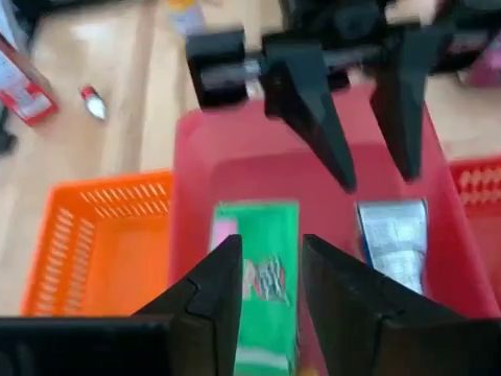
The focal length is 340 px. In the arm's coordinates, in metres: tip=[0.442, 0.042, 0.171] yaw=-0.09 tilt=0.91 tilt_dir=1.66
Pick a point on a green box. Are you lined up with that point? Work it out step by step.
Green box: at (261, 282)
Spot straight below the gripper: (282, 278)
Offset right in the picture ≈ -0.009 m
Offset up in the picture ≈ -0.001 m
Picture right, in the arm's axes = (cos(yaw), sin(yaw)) = (cos(-0.09), sin(-0.09)) = (0.996, -0.090)
Picture up, in the arm's axes = (-sin(yaw), cos(yaw)) = (0.090, 0.996)
Move = offset right * picture right + offset up * picture up = -0.009 * (0.996, -0.090) + (-0.001) * (0.090, 0.996) = (-0.009, 0.000) m
Target = tip + move = (0.442, 0.042) + (-0.009, 0.000) = (0.433, 0.042) m
Length of the move = sqrt((-0.009)^2 + 0.000^2) = 0.009 m
Lined up (within 0.02 m)? 0.009 < 0.02, so yes
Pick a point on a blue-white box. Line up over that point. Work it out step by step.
Blue-white box: at (392, 245)
Spot straight below the gripper: (282, 278)
Offset right in the picture ≈ 0.055 m
Offset up in the picture ≈ 0.025 m
Picture right, in the arm's axes = (cos(yaw), sin(yaw)) = (cos(-0.09), sin(-0.09)) = (0.996, -0.090)
Picture up, in the arm's axes = (-sin(yaw), cos(yaw)) = (0.090, 0.996)
Move = offset right * picture right + offset up * picture up = 0.055 * (0.996, -0.090) + 0.025 * (0.090, 0.996) = (0.057, 0.020) m
Target = tip + move = (0.442, 0.042) + (0.057, 0.020) = (0.499, 0.062) m
Length of the move = sqrt(0.057^2 + 0.020^2) = 0.060 m
Lined up before moving (within 0.02 m)? 0.060 >= 0.02, so no
